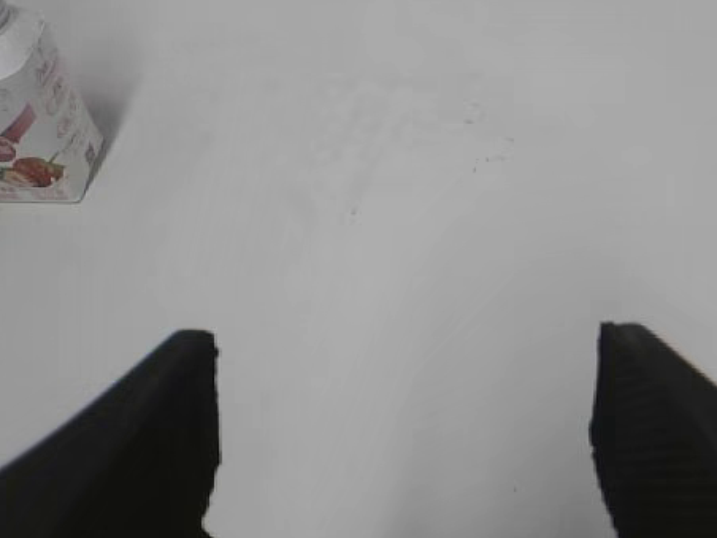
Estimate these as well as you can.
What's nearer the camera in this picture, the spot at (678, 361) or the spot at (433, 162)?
It's the spot at (678, 361).
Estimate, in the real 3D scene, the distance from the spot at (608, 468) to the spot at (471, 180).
It's about 34.0 cm.
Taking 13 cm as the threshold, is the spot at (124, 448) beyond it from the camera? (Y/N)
N
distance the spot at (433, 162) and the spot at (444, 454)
Estimated: 17.5 cm.
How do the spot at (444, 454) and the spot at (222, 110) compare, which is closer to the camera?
The spot at (444, 454).
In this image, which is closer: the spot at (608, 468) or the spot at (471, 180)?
That's the spot at (608, 468).
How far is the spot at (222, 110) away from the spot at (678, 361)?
Approximately 42.2 cm.
